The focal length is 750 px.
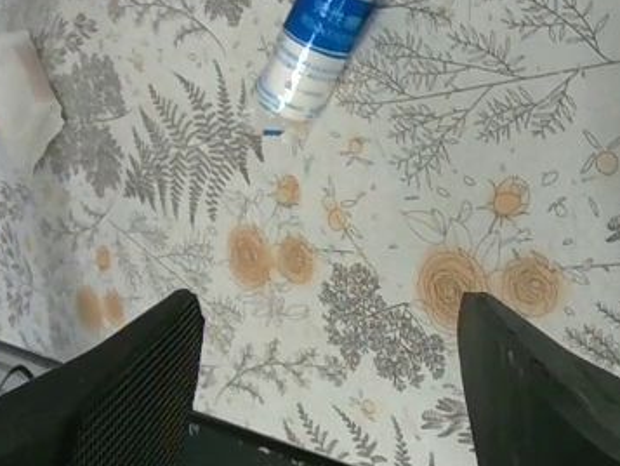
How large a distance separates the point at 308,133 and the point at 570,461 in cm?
33.7

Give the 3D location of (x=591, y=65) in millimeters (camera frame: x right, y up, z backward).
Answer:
(111, 66, -290)

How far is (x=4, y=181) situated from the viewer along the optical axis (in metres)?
0.69

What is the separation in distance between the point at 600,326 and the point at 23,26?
51.6 cm

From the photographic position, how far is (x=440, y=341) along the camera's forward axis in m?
0.37

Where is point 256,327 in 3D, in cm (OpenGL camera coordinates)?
(-3.3, -5.8, -46.5)

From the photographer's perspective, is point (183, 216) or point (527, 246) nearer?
point (527, 246)

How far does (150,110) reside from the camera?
1.666 ft

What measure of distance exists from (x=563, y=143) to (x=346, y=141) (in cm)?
12.0

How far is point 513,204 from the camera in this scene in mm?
326

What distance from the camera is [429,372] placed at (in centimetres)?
37.5

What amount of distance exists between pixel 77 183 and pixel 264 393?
0.791ft

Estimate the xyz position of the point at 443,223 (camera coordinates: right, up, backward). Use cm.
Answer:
(6.3, 0.5, -35.4)

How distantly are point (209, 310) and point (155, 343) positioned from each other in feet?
1.27

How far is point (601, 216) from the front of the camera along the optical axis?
0.976 ft

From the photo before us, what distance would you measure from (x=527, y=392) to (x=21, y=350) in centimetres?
69.9

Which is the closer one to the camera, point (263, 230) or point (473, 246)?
point (473, 246)

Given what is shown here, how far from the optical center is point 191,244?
19.62 inches

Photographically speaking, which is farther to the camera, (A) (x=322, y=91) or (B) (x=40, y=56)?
(B) (x=40, y=56)

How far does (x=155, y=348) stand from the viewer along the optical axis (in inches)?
4.46

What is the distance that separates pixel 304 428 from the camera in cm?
44.8

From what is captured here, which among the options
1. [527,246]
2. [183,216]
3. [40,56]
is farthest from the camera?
[40,56]

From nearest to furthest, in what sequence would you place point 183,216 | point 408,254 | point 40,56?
point 408,254 < point 183,216 < point 40,56
